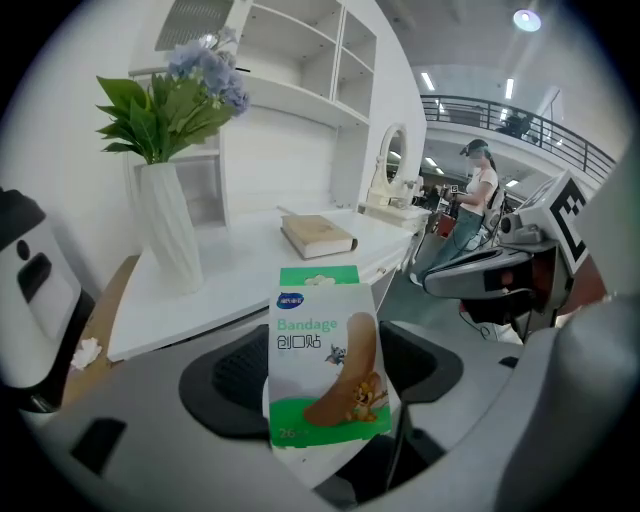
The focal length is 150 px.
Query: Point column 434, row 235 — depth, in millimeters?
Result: Point column 434, row 235 sits about 3240mm away.
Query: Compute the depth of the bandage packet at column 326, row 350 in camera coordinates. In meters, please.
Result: 0.078m from the camera.
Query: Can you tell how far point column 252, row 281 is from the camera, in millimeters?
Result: I'd estimate 267mm.
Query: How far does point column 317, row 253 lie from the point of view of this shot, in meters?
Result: It's 0.361m away.
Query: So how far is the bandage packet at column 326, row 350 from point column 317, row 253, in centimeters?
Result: It's about 28.8cm.
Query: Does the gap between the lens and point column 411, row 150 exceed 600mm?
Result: yep
